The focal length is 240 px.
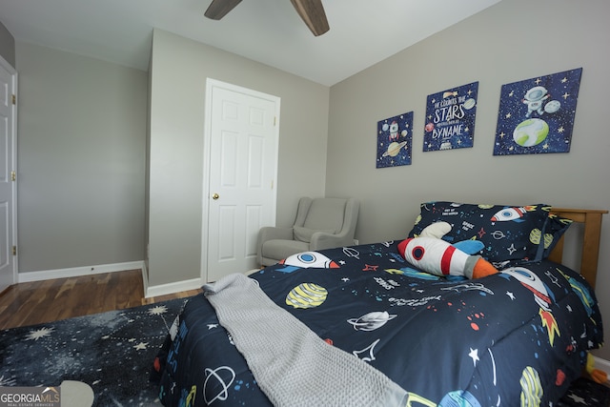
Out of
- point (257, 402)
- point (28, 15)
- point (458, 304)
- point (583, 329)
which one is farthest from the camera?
point (28, 15)

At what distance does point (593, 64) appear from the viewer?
144 cm

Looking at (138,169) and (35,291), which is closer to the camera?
(35,291)

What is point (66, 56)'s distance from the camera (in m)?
2.69

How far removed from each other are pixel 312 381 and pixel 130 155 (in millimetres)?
3498

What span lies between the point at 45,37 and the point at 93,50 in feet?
1.21

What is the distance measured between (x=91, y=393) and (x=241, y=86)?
2.79 m

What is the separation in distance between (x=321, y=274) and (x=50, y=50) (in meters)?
3.72

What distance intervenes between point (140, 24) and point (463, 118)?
2981 mm

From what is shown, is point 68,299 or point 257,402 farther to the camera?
point 68,299

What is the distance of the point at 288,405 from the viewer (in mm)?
520

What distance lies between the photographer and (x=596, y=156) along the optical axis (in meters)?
1.44

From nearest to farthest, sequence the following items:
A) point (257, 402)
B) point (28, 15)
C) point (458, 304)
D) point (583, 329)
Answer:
point (257, 402) → point (458, 304) → point (583, 329) → point (28, 15)

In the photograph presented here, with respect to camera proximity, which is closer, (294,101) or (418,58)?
(418,58)

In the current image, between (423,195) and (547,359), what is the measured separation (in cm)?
159

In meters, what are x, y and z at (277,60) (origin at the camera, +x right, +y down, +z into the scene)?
(-0.31, -1.66, 2.82)

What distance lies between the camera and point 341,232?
2764mm

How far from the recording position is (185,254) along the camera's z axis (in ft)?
8.37

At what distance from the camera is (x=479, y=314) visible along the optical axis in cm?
80

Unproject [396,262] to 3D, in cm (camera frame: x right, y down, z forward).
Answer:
(59, 38, 157)

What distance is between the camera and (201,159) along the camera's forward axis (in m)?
2.58

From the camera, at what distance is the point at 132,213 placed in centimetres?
314

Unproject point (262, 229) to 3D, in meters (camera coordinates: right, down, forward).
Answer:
(-0.50, 0.30, 2.86)
